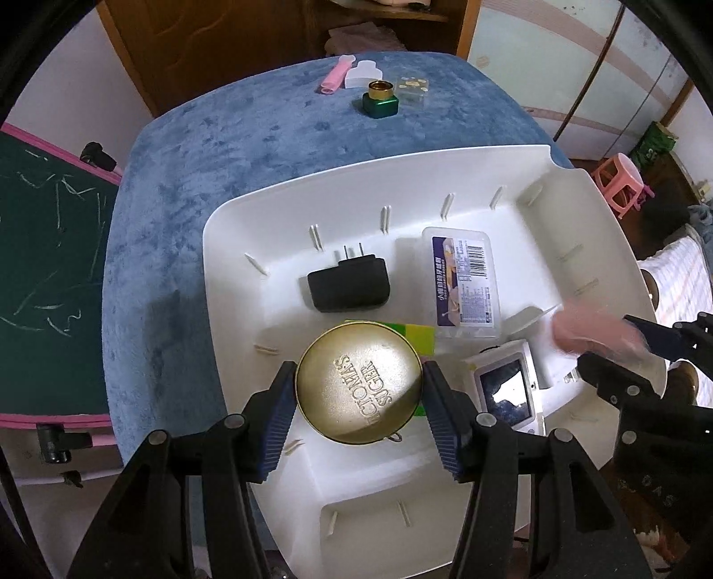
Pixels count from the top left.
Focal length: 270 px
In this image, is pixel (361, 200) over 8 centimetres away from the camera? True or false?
True.

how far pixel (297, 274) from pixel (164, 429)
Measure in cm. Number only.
18.8

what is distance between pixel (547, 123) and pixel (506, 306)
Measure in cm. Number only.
129.7

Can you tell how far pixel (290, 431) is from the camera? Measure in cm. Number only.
17.9

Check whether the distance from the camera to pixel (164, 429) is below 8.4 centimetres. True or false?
False.

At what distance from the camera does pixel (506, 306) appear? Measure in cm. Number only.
21.0

